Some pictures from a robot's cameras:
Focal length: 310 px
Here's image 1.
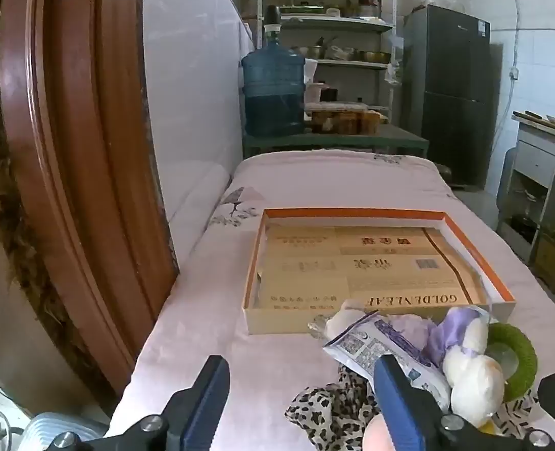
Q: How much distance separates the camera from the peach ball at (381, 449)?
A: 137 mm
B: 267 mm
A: A
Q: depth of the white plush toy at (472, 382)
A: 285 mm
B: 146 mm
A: B
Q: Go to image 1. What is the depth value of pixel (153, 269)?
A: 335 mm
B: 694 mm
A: A
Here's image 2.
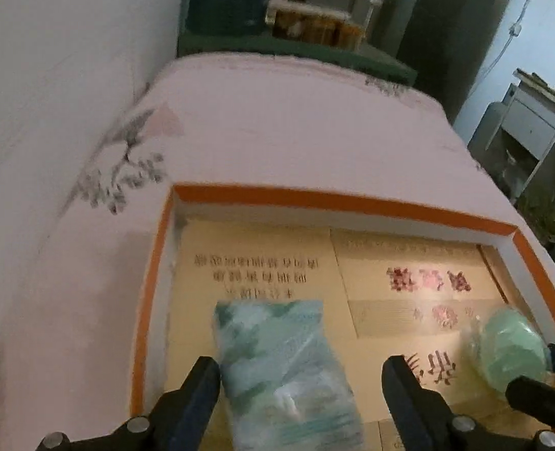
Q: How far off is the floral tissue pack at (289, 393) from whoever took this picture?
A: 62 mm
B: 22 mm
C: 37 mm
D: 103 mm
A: D
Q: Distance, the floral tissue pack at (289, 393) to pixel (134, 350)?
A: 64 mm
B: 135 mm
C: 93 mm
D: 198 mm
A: A
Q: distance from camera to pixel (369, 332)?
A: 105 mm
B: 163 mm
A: B
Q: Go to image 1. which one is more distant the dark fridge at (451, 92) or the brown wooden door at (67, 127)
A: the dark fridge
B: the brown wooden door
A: A
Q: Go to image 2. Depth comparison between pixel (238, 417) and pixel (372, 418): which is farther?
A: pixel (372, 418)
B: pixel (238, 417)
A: A
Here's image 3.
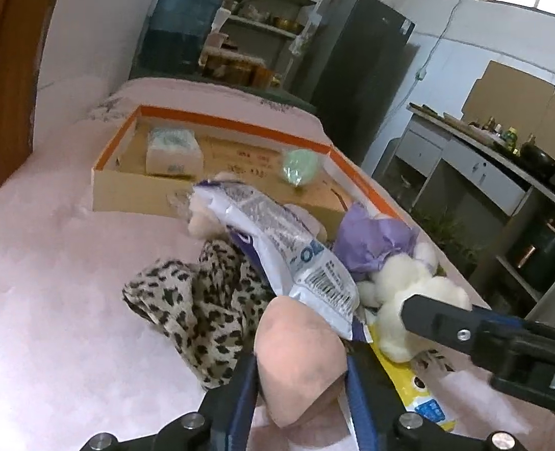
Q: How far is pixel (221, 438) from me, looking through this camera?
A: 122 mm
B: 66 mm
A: B
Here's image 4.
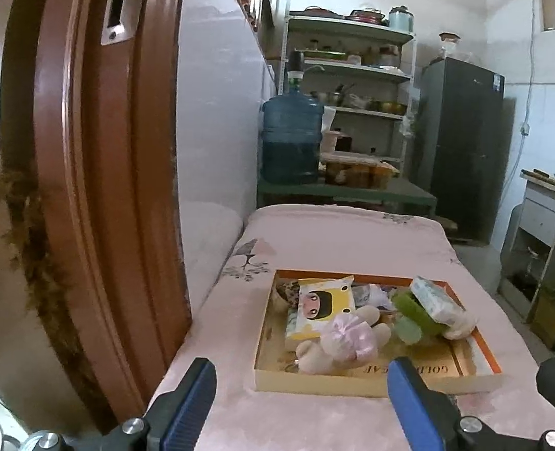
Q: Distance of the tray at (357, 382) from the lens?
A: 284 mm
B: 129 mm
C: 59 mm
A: A
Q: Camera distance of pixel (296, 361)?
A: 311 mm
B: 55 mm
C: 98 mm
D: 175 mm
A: A
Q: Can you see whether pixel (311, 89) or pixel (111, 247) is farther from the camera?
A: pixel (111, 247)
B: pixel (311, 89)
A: B
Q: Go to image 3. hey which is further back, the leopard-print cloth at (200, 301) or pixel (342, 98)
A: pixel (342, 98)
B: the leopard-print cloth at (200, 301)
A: A
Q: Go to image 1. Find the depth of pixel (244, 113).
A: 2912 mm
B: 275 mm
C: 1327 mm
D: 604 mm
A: C
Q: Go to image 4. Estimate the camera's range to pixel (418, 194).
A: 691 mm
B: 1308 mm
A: B
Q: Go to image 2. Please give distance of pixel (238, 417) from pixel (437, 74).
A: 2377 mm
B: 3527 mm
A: A
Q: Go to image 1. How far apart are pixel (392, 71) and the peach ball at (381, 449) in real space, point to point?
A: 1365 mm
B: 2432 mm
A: B
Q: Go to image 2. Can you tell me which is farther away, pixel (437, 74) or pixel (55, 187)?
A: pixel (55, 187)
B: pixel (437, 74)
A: B
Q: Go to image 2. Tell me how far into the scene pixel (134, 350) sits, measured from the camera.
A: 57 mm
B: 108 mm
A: B
